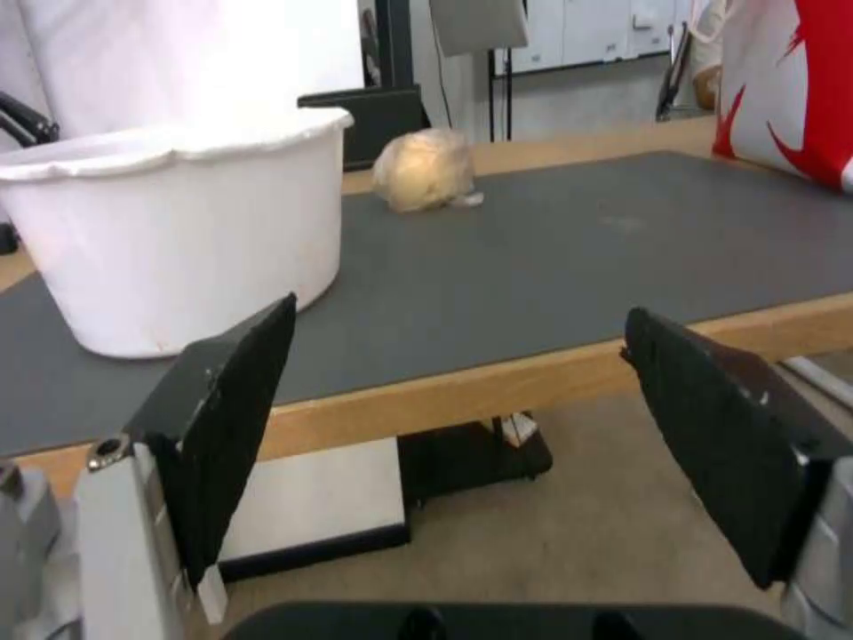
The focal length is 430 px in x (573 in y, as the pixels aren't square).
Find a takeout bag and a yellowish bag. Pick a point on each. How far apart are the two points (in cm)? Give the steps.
Takeout bag: at (785, 89), depth ≈ 43.3 cm
Yellowish bag: at (425, 169), depth ≈ 46.7 cm
Gap in the image plane ≈ 36.9 cm
Depth gap = 46.7 - 43.3 = 3.4 cm
Straight-line distance = √(gap in the image plane² + depth gap²) = √(36.9² + 3.4²) = 37.1 cm
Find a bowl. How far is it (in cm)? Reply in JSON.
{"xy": [182, 235], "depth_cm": 24.3}
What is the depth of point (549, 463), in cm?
129.4
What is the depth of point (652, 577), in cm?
104.9
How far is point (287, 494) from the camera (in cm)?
108.9
